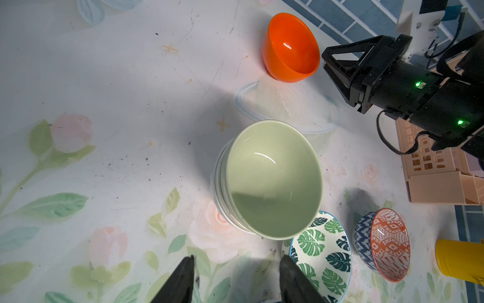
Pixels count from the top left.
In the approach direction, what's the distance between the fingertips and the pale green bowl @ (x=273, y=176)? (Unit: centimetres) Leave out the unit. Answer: 13.3
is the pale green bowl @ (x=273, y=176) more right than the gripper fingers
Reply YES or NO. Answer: YES.
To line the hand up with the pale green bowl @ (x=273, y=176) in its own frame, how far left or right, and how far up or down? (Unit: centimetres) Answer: 4.9 right; 3.2 down
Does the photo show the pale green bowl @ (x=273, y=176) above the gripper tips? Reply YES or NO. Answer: YES.
